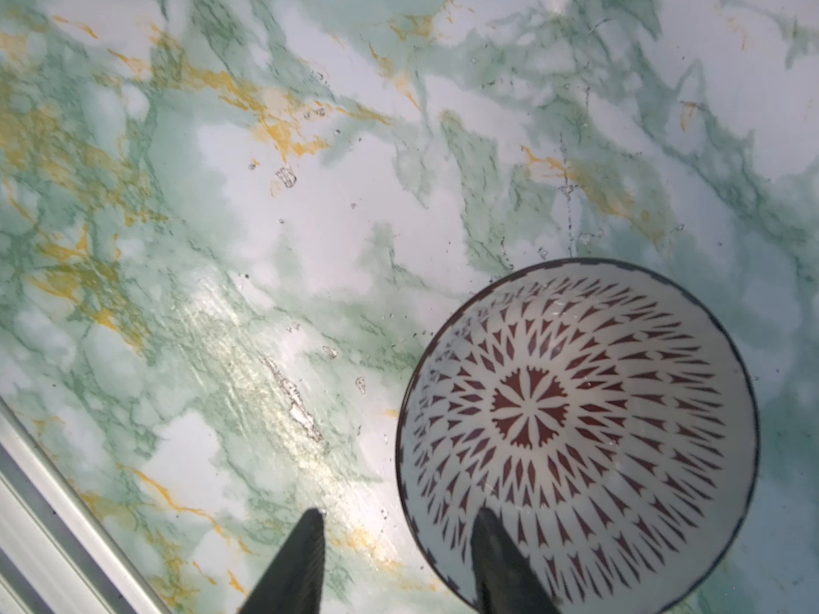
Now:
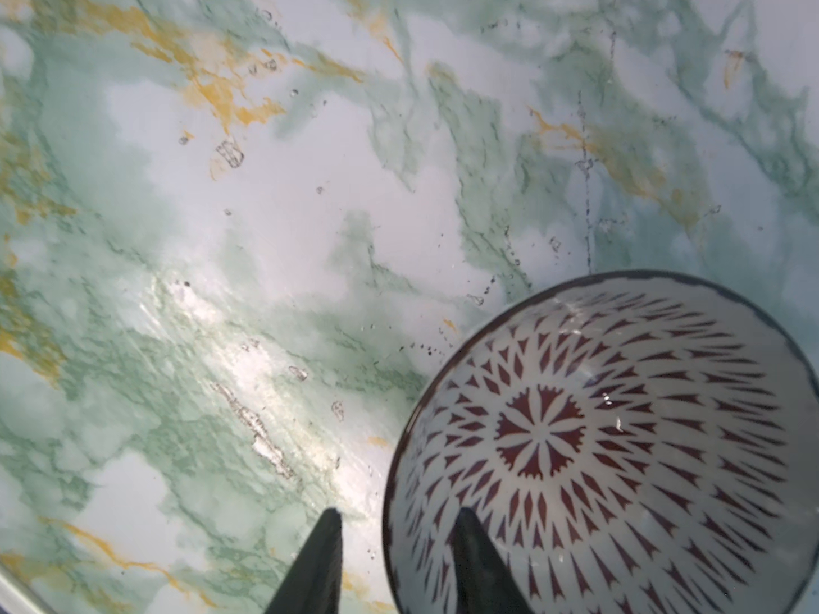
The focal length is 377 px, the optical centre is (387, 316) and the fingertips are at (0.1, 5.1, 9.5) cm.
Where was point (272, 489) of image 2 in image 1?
[304, 450]
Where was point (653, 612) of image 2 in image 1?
[622, 556]
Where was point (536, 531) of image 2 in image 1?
[526, 492]
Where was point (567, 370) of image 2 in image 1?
[551, 354]
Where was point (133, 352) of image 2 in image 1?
[201, 329]
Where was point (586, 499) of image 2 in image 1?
[569, 467]
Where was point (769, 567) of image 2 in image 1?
[714, 511]
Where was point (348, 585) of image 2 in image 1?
[362, 543]
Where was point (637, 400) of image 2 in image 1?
[611, 380]
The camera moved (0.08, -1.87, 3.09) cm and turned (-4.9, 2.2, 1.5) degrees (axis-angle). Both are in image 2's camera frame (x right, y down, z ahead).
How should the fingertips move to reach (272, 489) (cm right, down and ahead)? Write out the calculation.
Same point in image 1: (304, 450)
Lens distortion: small
Corrected for the turn = (304, 450) rotated by (4.9, -2.2, -1.5) degrees = (294, 418)
Parallax in y = 418 − 489 = -71 px
Pixels from centre = 418 − 316 = 102 px
Depth = (focal length × move down − pixels from centre × move ahead) / parallax = (377 × (-1.87) − 102 × 3.09) / (-71) = (-704.99 − 315.18) / (-71) = -1020.17 / (-71) = 14.4 cm
Right of the camera ≈ -4.4 cm
Down from the camera ≈ 6.2 cm
From the fingertips = (right, down, depth) − fingertips = (-4.4, 6.2, 14.4) − (0.1, 5.1, 9.5) = (-4.5, 1.1, 4.9) cm
Between the fingers? no
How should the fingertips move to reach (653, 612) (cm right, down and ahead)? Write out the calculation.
Same point in image 1: (622, 556)
Lens distortion: small
Corrected for the turn = (622, 556) rotated by (4.9, -2.2, -1.5) degrees = (597, 503)
Parallax in y = 503 − 612 = -109 px
Pixels from centre = 503 − 316 = 187 px
Depth = (focal length × move down − pixels from centre × move ahead) / parallax = (377 × (-1.87) − 187 × 3.09) / (-109) = (-704.99 − 577.83) / (-109) = -1282.82 / (-109) = 11.8 cm
Right of the camera ≈ 8.4 cm
Down from the camera ≈ 8.8 cm
From the fingertips = (right, down, depth) − fingertips = (8.4, 8.8, 11.8) − (0.1, 5.1, 9.5) = (8.3, 3.7, 2.3) cm
Between the fingers? no
